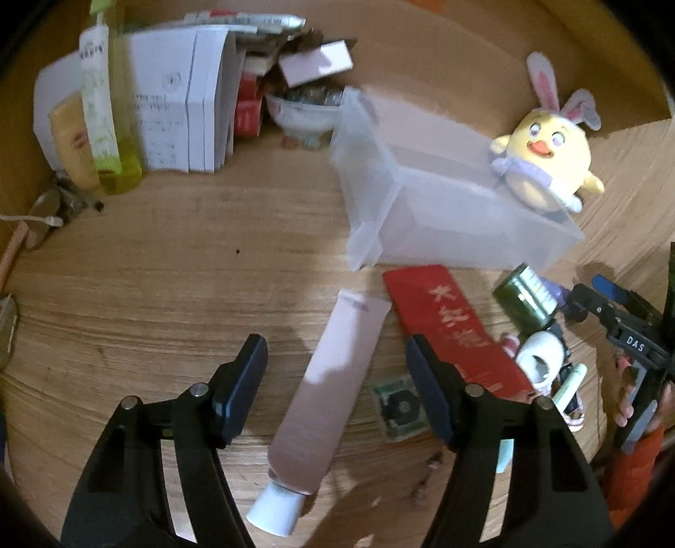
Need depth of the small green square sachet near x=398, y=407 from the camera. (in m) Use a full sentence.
Measured from the camera, the small green square sachet near x=398, y=407 is 0.127 meters away.

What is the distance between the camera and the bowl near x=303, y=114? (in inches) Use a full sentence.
The bowl near x=303, y=114 is at a depth of 8.8 inches.

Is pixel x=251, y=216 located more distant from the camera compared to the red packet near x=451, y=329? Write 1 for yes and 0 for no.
1

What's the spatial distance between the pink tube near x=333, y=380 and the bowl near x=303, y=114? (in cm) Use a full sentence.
The pink tube near x=333, y=380 and the bowl near x=303, y=114 sit about 23.7 centimeters from each other.

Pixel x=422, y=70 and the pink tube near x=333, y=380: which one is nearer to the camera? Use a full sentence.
Looking at pixel x=422, y=70 and the pink tube near x=333, y=380, what sits nearer the lens is the pink tube near x=333, y=380.

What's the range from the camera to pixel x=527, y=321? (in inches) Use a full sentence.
The camera is separated from pixel x=527, y=321 by 6.4 inches.

